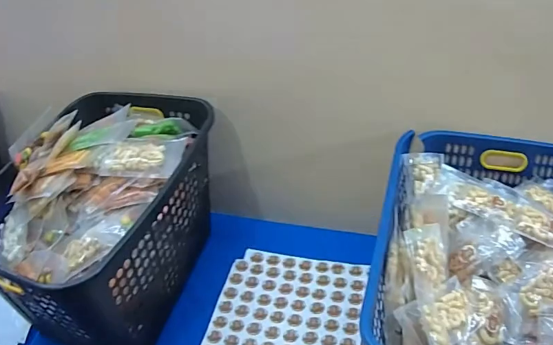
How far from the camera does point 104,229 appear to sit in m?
0.725

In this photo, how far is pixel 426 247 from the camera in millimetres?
635

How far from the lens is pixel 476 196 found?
0.730 meters

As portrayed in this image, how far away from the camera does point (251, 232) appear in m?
1.122

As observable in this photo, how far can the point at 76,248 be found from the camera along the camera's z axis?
716 millimetres

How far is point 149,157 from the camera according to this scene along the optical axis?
0.825m

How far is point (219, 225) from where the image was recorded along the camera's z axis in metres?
1.169
